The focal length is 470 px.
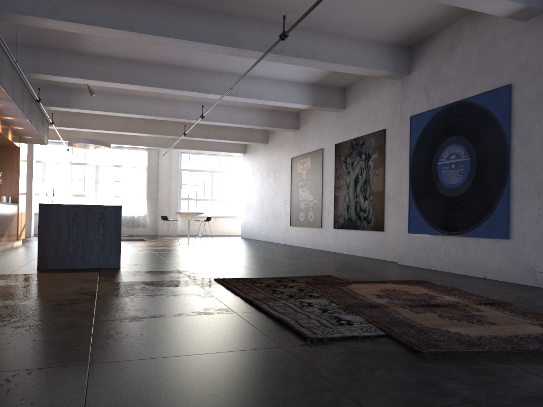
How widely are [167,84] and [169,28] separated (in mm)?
2905

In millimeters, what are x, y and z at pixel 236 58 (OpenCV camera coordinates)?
(-1085, -3082, 9286)

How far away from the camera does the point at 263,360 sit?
8.70 feet

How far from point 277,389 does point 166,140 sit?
56.1ft

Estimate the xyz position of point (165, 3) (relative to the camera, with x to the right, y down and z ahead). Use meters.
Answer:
(-1.88, -3.11, 6.96)

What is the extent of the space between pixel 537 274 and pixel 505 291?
755 millimetres

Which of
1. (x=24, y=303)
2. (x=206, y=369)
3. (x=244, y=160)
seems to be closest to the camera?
(x=206, y=369)

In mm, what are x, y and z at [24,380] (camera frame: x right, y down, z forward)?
(-1279, 801, 2252)

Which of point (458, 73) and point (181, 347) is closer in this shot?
point (181, 347)

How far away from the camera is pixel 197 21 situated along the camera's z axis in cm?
714

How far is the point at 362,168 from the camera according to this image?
10.5m

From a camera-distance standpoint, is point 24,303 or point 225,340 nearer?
point 225,340

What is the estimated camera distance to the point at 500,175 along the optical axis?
21.4 ft

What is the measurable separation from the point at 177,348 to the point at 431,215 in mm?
5923

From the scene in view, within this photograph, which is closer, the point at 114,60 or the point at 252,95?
the point at 114,60

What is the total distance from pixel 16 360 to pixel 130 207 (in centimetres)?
1845

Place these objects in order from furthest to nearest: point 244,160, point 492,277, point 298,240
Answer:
1. point 244,160
2. point 298,240
3. point 492,277

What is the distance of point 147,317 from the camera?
147 inches

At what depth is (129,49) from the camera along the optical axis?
8.92 meters

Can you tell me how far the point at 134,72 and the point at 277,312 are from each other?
24.4 feet

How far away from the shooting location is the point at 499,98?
6568 millimetres

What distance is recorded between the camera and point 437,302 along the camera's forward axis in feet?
14.8

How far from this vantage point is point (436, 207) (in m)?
7.77
